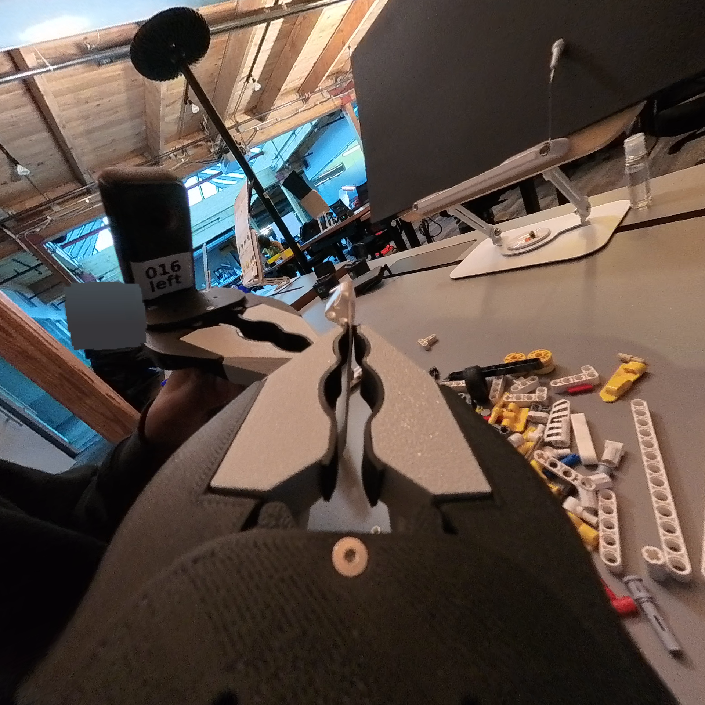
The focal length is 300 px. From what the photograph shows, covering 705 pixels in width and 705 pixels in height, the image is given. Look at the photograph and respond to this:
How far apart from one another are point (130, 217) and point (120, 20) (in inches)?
107.63

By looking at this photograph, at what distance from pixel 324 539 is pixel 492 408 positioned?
0.241 metres

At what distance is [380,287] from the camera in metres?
0.724

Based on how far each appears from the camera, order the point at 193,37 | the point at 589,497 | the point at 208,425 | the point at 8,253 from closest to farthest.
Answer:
the point at 208,425 → the point at 589,497 → the point at 193,37 → the point at 8,253

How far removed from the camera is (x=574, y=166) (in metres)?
3.084

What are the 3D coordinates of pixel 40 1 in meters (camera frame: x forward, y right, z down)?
(1.567, -1.650, -1.860)

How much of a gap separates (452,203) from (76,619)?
0.502 meters

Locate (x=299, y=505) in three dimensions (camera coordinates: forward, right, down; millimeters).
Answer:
(71, -13, 37)

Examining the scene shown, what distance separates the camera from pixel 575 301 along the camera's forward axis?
314mm

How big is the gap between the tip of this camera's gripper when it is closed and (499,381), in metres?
0.181

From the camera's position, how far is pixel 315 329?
0.720m

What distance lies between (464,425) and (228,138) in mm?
2043

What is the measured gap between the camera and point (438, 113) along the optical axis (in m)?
0.414

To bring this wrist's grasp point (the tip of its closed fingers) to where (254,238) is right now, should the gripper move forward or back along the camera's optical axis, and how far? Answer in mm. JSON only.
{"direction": "forward", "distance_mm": 1167}

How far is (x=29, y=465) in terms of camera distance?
343.2 cm

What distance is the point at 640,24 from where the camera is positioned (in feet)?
0.809

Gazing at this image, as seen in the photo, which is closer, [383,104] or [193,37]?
[383,104]

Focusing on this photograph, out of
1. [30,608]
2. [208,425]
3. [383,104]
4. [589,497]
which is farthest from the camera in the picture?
[383,104]

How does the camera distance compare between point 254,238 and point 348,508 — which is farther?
point 254,238

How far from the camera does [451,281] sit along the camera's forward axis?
0.531 meters

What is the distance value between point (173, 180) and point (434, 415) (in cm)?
20.5

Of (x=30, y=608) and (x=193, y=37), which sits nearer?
(x=30, y=608)

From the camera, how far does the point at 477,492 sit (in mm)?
64

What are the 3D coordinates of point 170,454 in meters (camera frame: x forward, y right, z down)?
(0.250, -0.154, 0.086)

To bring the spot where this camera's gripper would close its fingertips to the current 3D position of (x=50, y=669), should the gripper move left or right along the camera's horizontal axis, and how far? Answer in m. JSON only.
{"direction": "left", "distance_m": 0.042}

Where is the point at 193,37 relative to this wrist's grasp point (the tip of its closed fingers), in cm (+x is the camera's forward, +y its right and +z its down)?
(126.5, -76.1, -149.4)

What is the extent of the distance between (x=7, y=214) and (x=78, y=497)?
6382 millimetres
